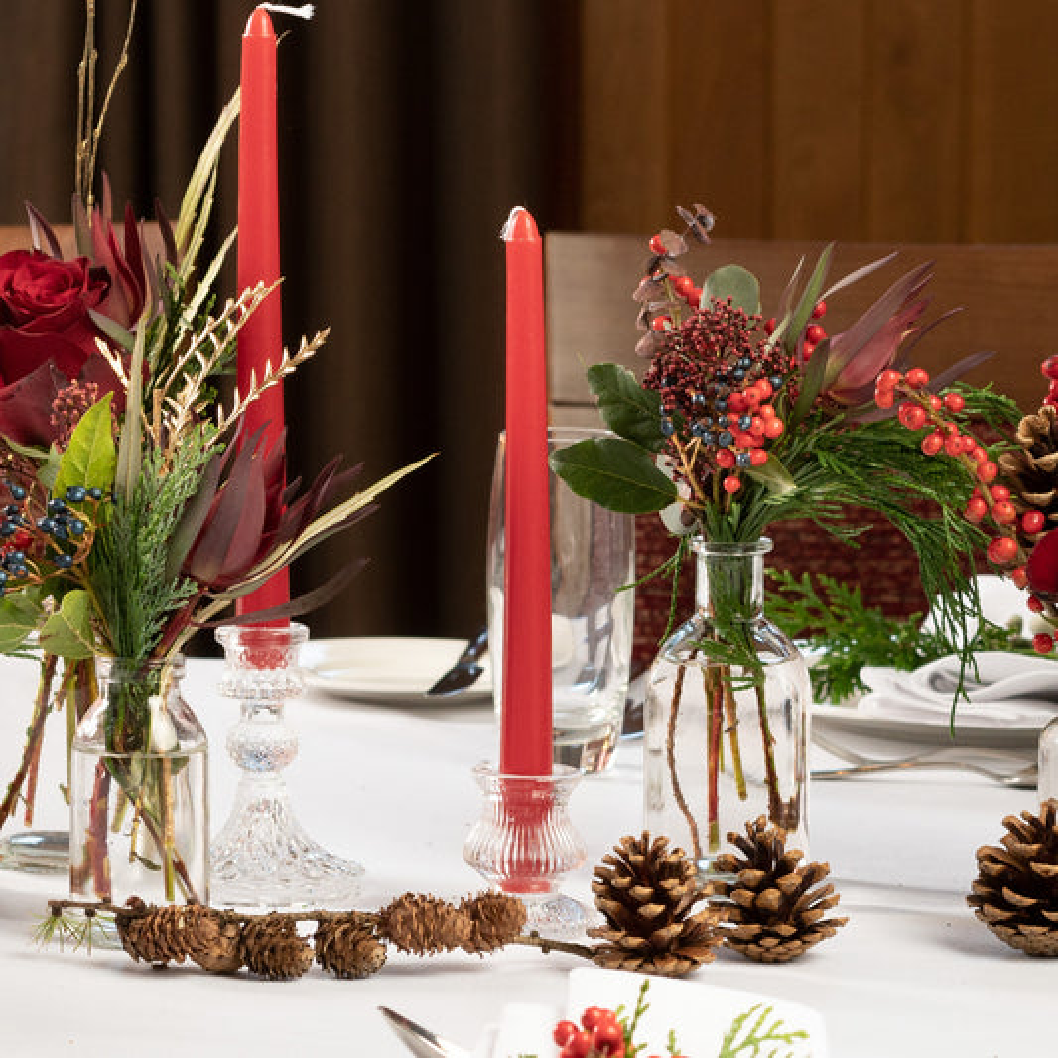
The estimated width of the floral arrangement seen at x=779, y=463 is 0.18 m.
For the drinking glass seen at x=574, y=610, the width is 0.07 m.
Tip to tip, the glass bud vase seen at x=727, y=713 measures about 0.13 m.
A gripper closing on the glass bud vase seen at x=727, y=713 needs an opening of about 0.06 m.
